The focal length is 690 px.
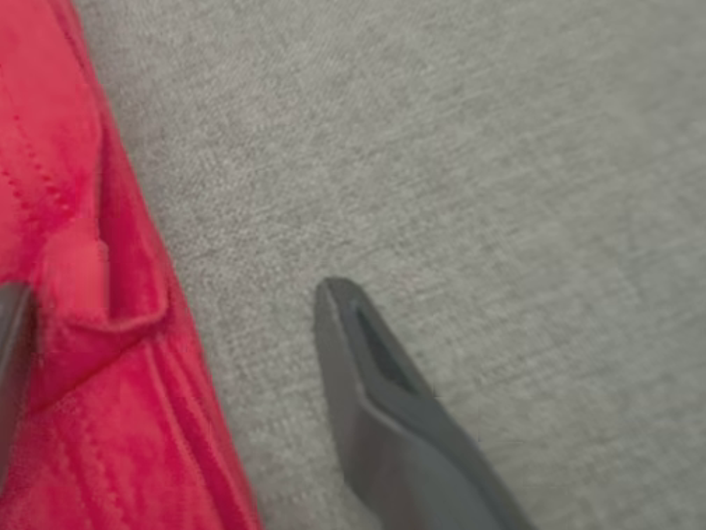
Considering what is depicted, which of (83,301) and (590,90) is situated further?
(590,90)

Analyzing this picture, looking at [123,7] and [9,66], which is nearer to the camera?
[9,66]

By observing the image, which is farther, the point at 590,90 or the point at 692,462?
the point at 590,90

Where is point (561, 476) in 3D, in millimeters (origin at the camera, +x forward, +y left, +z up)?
(89, -23, -24)

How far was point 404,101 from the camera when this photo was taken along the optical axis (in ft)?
0.374

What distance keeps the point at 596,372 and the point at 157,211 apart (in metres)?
0.064

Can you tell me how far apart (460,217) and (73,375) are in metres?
0.059

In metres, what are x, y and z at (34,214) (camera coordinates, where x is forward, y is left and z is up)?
(0.096, 0.047, 0.007)

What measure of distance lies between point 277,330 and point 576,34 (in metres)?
0.067

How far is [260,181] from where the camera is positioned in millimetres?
108

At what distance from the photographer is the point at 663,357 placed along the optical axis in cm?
9.5

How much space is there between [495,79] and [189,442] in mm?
72

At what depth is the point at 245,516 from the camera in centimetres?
8.4

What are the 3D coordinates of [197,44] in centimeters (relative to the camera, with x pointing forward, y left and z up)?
(12.3, 2.8, 4.1)

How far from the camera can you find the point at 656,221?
10.3 centimetres

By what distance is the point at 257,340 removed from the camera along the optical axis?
9.7 centimetres

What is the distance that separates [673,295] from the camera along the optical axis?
0.099 meters

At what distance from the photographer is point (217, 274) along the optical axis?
10.1cm

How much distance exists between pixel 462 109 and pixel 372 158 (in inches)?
0.62

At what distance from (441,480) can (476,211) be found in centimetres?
4.2

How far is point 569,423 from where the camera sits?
0.092 m
